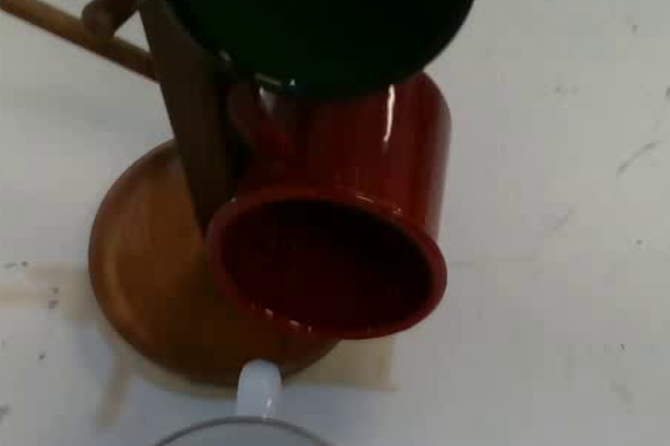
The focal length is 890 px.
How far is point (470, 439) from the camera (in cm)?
42.1
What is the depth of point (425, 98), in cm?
37.1
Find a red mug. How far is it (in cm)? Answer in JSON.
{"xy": [323, 241], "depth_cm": 41.5}
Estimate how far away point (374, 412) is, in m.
0.429
